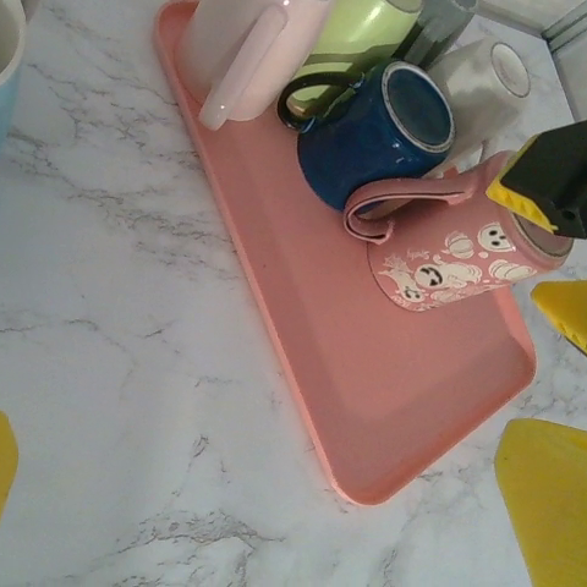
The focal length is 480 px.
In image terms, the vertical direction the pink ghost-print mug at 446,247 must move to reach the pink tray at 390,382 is down.
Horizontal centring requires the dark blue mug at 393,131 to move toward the left.
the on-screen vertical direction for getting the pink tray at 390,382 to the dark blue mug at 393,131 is up
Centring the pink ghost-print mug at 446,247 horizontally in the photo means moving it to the left.
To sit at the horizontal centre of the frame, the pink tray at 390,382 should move left.
